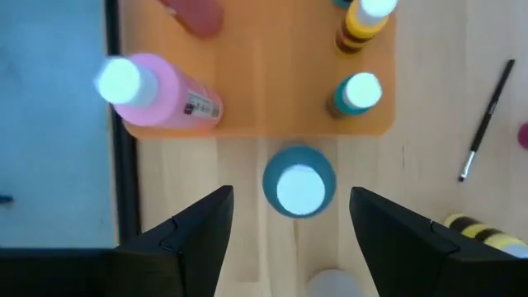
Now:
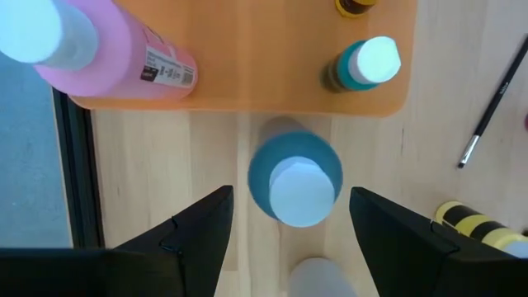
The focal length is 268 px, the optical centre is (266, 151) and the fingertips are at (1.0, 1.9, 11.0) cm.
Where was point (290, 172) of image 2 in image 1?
[291, 174]
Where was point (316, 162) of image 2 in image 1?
[313, 168]
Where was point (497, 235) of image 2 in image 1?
[497, 239]
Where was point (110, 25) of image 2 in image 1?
[165, 77]
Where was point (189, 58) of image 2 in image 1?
[216, 97]
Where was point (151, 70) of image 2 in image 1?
[190, 106]
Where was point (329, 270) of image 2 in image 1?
[343, 281]
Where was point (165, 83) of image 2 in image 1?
[199, 116]
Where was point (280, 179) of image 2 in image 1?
[284, 179]
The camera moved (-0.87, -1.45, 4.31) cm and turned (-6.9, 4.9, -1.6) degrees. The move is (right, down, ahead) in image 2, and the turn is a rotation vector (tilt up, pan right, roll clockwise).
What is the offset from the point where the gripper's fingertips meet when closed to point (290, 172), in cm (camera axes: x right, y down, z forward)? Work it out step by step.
In image 1: (291, 174)
Lens distortion: small
Corrected for the turn = (291, 174) rotated by (6.9, -4.9, 1.6) degrees = (268, 142)
Parallax in y = 142 - 172 = -30 px
Pixels from centre = 142 - 151 = -9 px
Depth = (focal length * move down - pixels from centre * move ahead) / parallax = (268 * (-1.45) - (-9) * 4.31) / (-30) = (-388.6 - (-38.79)) / (-30) = -349.81 / (-30) = 11.7 cm
Right of the camera = (x - centre x) * depth / focal length = (290 - 266) * 11.7 / 268 = 1.0 cm
Down from the camera = (y - centre y) * depth / focal length = (172 - 151) * 11.7 / 268 = 0.9 cm
From the fingertips = (right, down, depth) - fingertips = (1.0, 0.9, 11.7) - (1.0, 1.9, 11.0) = (0.0, -1.0, 0.7) cm
Between the fingers? maybe
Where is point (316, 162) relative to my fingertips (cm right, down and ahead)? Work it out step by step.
In image 1: (313, 168)
Lens distortion: small
Corrected for the turn = (313, 168) rotated by (6.9, -4.9, 1.6) degrees = (290, 137)
Parallax in x = 290 - 316 = -26 px
Pixels from centre = 290 - 266 = 24 px
Depth = (focal length * move right - pixels from centre * move ahead) / parallax = (268 * (-0.87) - 24 * 4.31) / (-26) = (-233.16 - 103.44) / (-26) = -336.6 / (-26) = 12.9 cm
Right of the camera = (x - centre x) * depth / focal length = (316 - 266) * 12.9 / 268 = 2.4 cm
Down from the camera = (y - centre y) * depth / focal length = (162 - 151) * 12.9 / 268 = 0.5 cm
From the fingertips = (right, down, depth) - fingertips = (2.4, 0.5, 12.9) - (1.0, 1.9, 11.0) = (1.4, -1.4, 1.9) cm
Between the fingers? no
